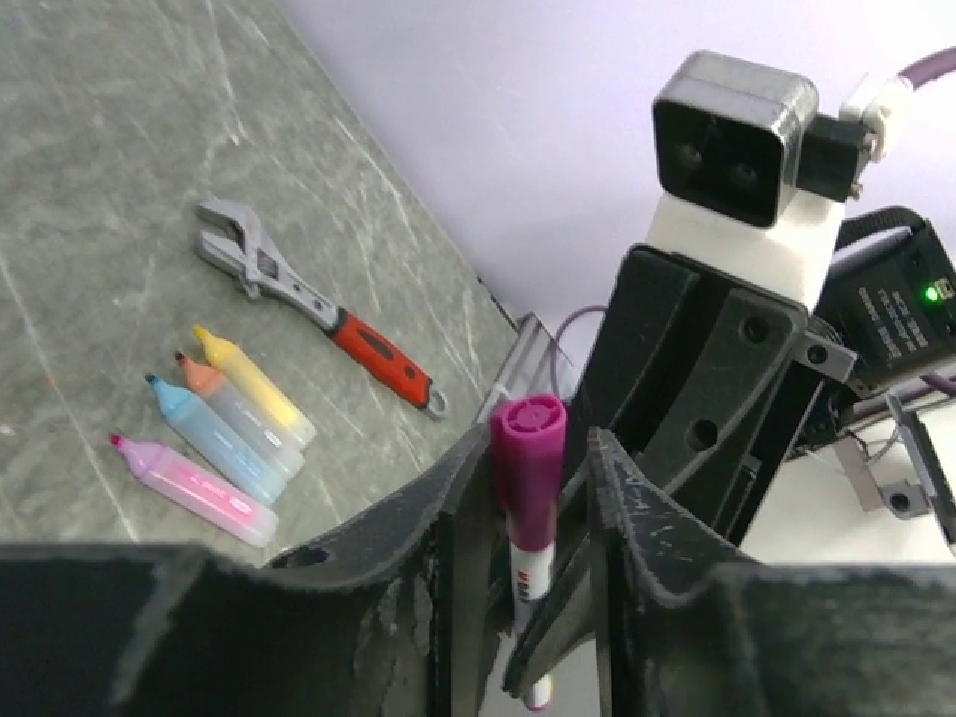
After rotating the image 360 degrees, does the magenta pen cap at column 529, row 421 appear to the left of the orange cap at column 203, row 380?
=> no
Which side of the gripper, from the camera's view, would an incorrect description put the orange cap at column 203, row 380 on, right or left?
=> right
